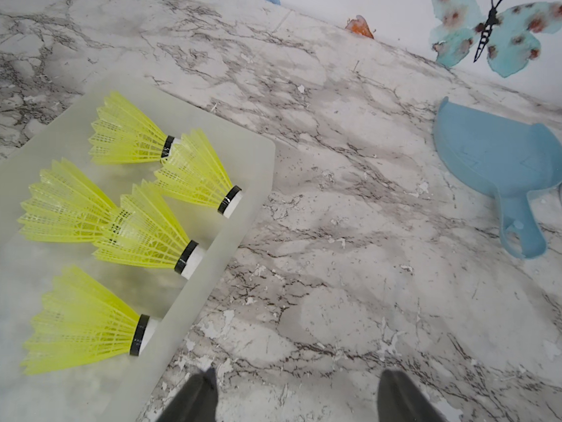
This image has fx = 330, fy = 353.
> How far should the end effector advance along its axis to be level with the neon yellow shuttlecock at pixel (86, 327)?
Roughly 8.7 centimetres.
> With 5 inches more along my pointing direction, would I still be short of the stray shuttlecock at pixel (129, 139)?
yes
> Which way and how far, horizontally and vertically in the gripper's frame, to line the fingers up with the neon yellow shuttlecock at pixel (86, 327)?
Move the gripper 12.5 centimetres left and 6.5 centimetres down.
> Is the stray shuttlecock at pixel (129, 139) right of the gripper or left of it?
It's left for the stray shuttlecock at pixel (129, 139).
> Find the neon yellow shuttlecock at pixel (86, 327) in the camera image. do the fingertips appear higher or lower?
In the camera image, the fingertips appear lower than the neon yellow shuttlecock at pixel (86, 327).
